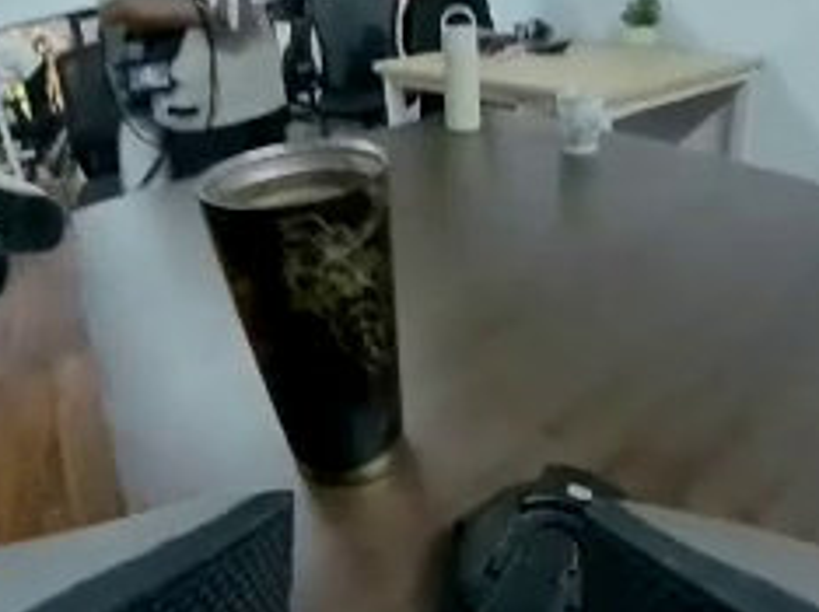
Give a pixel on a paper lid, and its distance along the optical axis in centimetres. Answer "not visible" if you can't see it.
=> not visible
